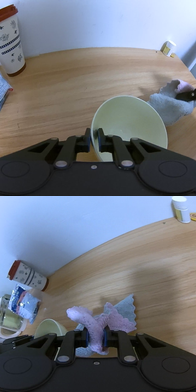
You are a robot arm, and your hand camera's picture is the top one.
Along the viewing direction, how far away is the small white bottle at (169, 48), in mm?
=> about 385 millimetres
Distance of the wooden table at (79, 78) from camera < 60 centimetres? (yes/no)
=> yes
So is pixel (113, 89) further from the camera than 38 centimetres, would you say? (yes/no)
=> no
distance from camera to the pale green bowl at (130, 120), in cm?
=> about 17.3 centimetres
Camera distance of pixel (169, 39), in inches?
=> about 15.0 inches
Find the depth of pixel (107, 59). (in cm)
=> about 32.0 centimetres
